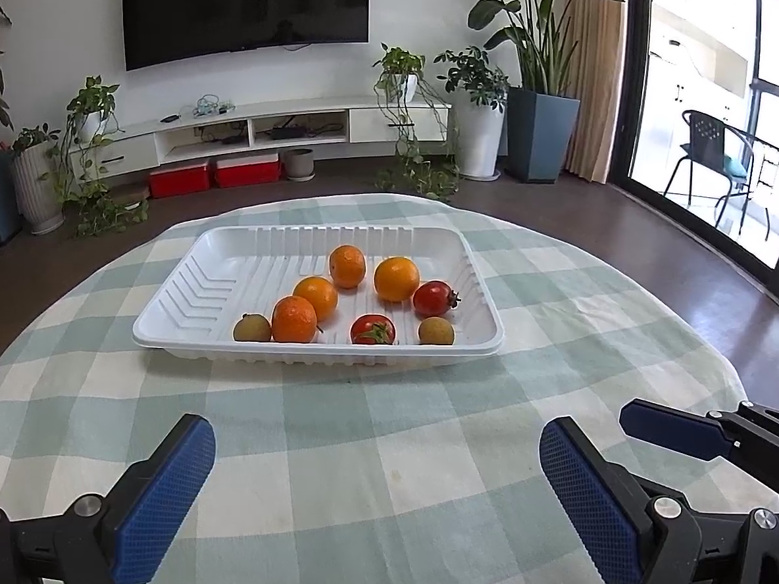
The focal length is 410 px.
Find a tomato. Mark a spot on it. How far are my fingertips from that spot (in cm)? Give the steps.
Where the fingertips would meet: pixel (375, 412), depth ≈ 13.1 cm
Tomato: pixel (372, 327), depth ≈ 27.7 cm
Forward = object depth - fingertip depth = 27.7 - 13.1 = 14.6 cm
Right of the fingertips ≈ -0.2 cm
Down from the fingertips ≈ -2.0 cm
Distance = sqrt(forward^2 + right^2 + down^2) = sqrt(14.6^2 + (-0.2)^2 + (-2.0)^2) = 14.7 cm
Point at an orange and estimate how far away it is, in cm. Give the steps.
Position in the image: (397, 280)
Edges: (374, 279), (420, 279)
Apparent span = 420 - 374 = 46 px
Physical span ≈ 3.8 cm
Depth = focal length * physical span / apparent span = 410 * 3.8 / 46 = 33.9 cm
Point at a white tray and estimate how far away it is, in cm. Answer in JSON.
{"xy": [237, 271], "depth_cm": 39.6}
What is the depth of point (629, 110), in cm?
208.2
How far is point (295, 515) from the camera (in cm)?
19.3
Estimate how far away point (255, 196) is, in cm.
191.2
